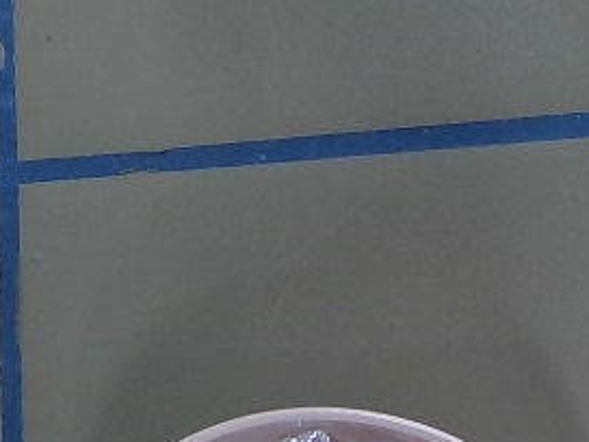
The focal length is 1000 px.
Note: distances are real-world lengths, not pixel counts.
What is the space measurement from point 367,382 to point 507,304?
0.210 feet

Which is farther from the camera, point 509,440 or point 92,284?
point 92,284

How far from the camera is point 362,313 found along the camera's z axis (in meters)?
0.408

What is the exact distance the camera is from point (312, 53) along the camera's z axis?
1.357ft

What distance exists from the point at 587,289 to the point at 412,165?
0.273ft

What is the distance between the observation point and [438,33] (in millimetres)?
403

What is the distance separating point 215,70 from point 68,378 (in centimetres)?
14.4

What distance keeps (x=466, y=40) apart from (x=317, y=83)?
6.4 cm

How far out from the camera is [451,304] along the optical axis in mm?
401

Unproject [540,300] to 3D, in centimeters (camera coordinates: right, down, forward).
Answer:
(9.6, 3.1, 39.4)

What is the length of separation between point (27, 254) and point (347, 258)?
0.458 feet

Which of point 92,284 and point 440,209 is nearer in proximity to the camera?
point 440,209

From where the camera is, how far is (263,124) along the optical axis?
16.45 inches

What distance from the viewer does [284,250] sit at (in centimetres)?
41.5

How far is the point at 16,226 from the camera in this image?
44.0 cm

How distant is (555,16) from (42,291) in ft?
0.801

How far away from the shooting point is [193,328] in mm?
423

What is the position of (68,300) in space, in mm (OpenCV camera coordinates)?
(-96, 33, 435)

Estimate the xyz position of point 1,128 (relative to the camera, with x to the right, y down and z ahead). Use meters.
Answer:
(-0.129, -0.041, 0.442)

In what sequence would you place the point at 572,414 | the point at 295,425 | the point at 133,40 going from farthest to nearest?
the point at 133,40 → the point at 572,414 → the point at 295,425

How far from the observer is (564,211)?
39.3 centimetres

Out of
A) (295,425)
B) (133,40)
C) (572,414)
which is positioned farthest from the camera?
(133,40)

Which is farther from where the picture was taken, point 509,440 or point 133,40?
point 133,40
